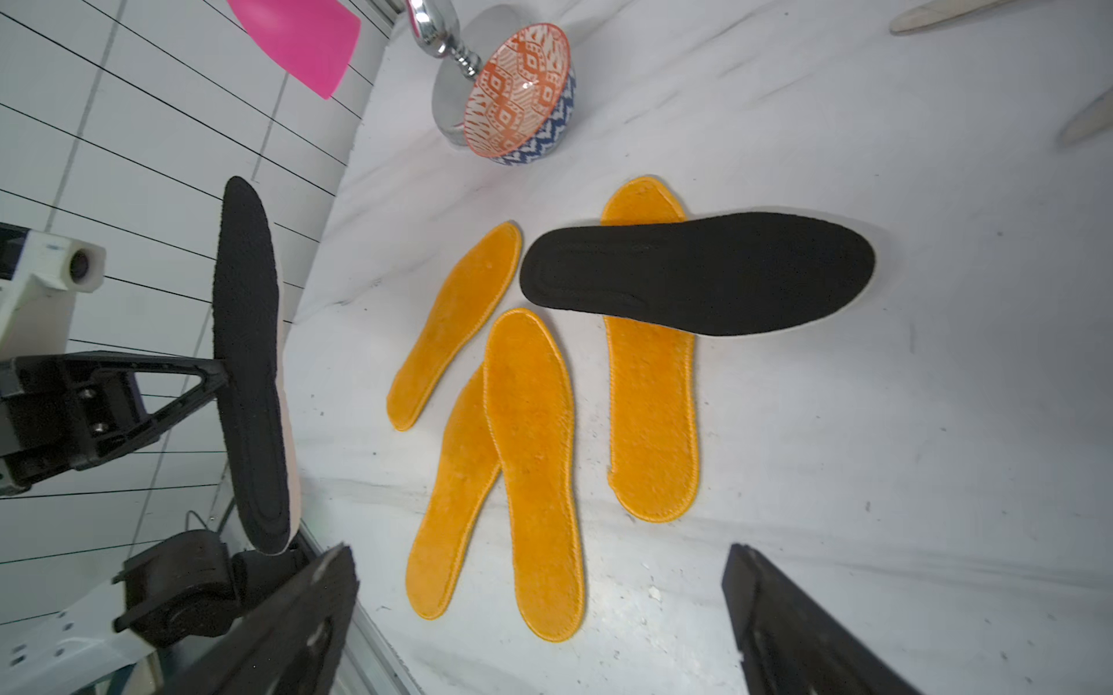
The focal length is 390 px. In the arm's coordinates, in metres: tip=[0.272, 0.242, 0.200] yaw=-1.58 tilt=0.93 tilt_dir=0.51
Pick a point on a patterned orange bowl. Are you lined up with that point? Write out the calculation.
Patterned orange bowl: pixel (523, 92)
Spot straight below the gripper: (708, 515)
Offset right in the image ~ -0.123 m
Offset up in the image ~ 0.361 m
Image right, in the arm's axes = (cos(yaw), sin(yaw)) = (cos(-1.58), sin(-1.58)) = (-0.009, -1.000)
Image up, in the arm's axes = (-sin(yaw), cos(yaw)) = (1.000, -0.009)
Move = offset right * image right + offset up * image up = -0.123 * (-0.009, -1.000) + 0.361 * (1.000, -0.009) = (0.362, 0.120) m
Goal = tip + move = (0.272, 0.242) + (0.362, 0.120) = (0.634, 0.362) m
Length of the move = sqrt(0.362**2 + 0.120**2) = 0.381 m
Lined up (within 0.02 m)? 0.381 >= 0.02, so no
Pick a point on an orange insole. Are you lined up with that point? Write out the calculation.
Orange insole: pixel (477, 283)
Spot straight below the gripper: (708, 515)
Offset right in the image ~ -0.197 m
Offset up in the image ~ 0.197 m
Image right, in the arm's axes = (cos(yaw), sin(yaw)) = (cos(-1.58), sin(-1.58)) = (-0.009, -1.000)
Image up, in the arm's axes = (-sin(yaw), cos(yaw)) = (1.000, -0.009)
Move = offset right * image right + offset up * image up = -0.197 * (-0.009, -1.000) + 0.197 * (1.000, -0.009) = (0.199, 0.195) m
Goal = tip + move = (0.272, 0.242) + (0.199, 0.195) = (0.471, 0.437) m
Length of the move = sqrt(0.199**2 + 0.195**2) = 0.279 m
Lined up (within 0.02 m)? 0.279 >= 0.02, so no
